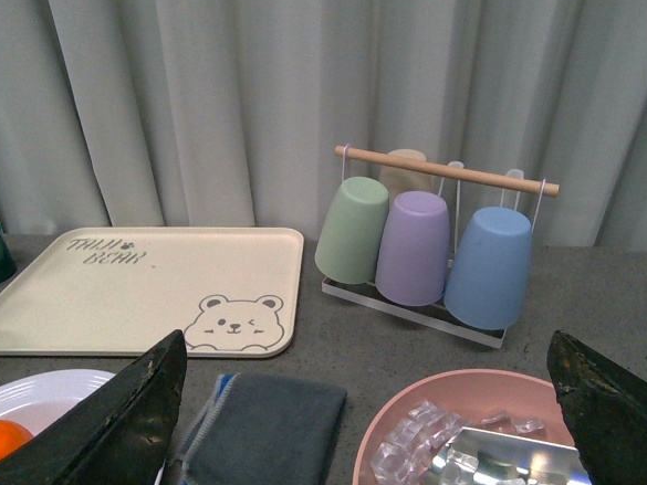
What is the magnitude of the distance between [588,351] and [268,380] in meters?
0.36

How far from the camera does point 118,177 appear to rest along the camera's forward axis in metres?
0.64

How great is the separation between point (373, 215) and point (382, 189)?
0.03 meters

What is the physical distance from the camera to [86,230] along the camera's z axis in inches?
27.77

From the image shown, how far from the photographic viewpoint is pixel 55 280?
60.8 cm

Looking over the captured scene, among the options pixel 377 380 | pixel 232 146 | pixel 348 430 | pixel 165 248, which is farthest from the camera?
pixel 165 248

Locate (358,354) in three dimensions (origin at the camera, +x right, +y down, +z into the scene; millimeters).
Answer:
(39, 122, 482)

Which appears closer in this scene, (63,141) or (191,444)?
(191,444)

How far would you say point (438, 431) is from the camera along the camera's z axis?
1.004ft

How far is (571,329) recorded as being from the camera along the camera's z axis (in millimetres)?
512

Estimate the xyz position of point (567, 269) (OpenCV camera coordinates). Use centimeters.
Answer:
(34.7, 3.8, 62.1)

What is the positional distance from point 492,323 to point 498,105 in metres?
0.33

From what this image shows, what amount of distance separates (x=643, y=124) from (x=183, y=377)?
0.71 m

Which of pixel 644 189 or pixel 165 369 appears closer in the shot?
pixel 165 369

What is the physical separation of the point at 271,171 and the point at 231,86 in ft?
0.44

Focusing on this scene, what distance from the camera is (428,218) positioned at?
0.42 m

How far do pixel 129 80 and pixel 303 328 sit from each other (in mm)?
399

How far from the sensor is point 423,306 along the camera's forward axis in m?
0.47

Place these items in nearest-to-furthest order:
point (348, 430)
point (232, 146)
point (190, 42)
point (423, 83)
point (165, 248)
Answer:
point (348, 430) < point (190, 42) < point (423, 83) < point (232, 146) < point (165, 248)

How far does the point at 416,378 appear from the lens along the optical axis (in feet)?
1.48

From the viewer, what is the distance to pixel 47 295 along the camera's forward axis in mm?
581

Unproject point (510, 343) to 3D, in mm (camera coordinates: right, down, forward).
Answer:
(210, 113, 494)
